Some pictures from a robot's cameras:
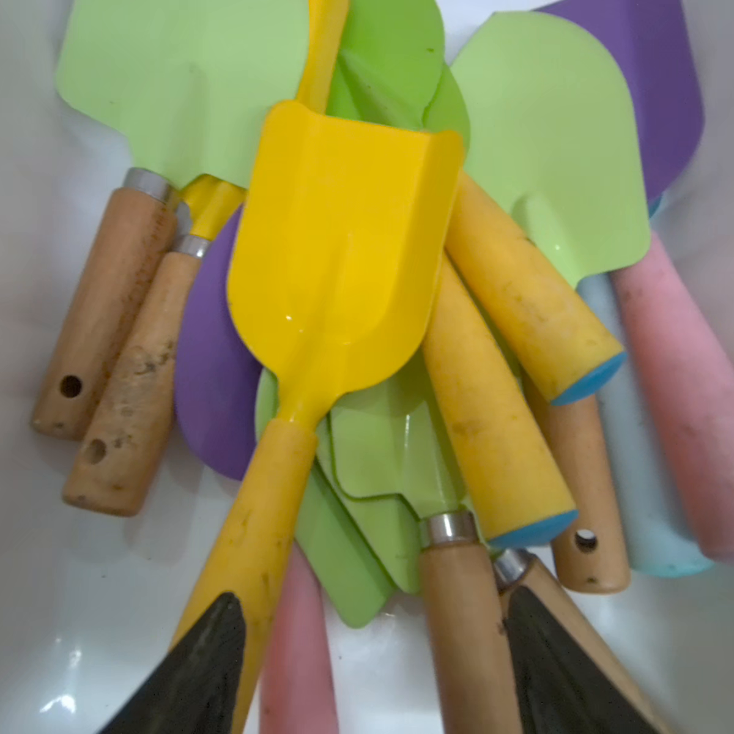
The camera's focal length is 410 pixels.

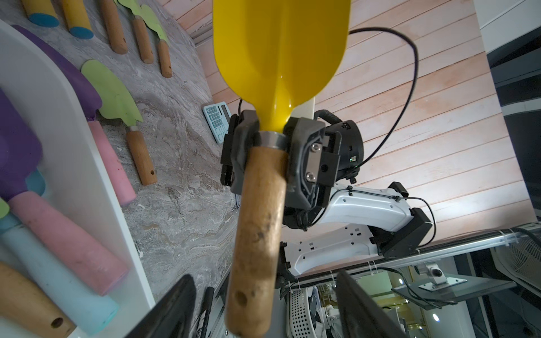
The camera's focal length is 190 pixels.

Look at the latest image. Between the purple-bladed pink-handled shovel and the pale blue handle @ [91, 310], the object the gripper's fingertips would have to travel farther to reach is the purple-bladed pink-handled shovel.
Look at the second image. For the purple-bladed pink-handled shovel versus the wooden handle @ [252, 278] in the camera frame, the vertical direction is up.
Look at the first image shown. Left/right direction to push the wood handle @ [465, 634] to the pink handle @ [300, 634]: left.
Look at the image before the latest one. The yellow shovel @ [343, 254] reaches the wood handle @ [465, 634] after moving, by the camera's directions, 3.5cm right, 10.3cm down and 0.7cm back.
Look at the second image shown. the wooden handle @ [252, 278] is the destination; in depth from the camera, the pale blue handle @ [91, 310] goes closer
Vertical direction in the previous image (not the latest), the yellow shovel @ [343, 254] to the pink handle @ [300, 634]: down.
